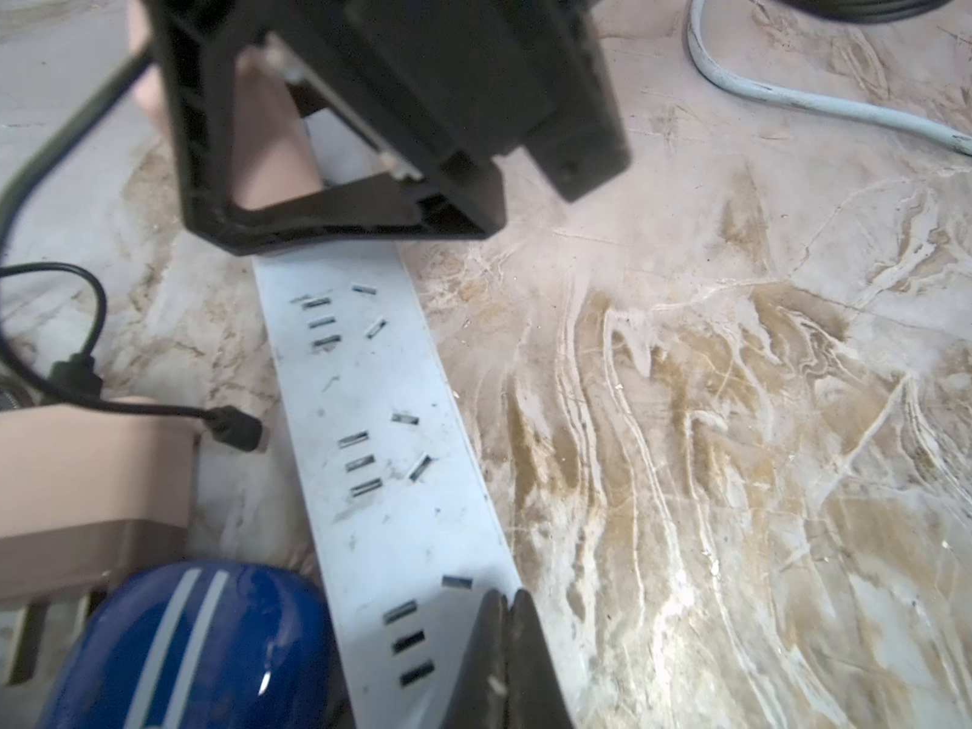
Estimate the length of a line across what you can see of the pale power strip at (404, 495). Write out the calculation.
Real size ~ 4.3 cm
Edges: (308, 518), (482, 477)
Size in pixels = sqrt((482 - 308)**2 + (518 - 477)**2) = 179 px
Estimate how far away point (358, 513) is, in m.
0.100
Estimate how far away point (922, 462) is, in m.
0.160
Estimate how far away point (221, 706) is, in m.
0.082
